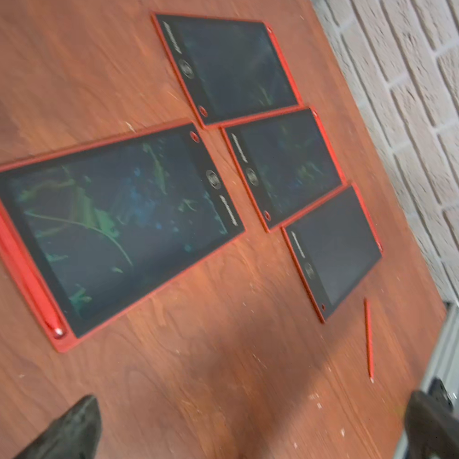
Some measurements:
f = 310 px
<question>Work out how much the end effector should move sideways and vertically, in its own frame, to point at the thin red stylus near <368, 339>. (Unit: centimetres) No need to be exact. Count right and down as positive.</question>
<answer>(+17, +28)</answer>
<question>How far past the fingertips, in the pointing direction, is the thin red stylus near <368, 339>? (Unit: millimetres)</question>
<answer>291</answer>
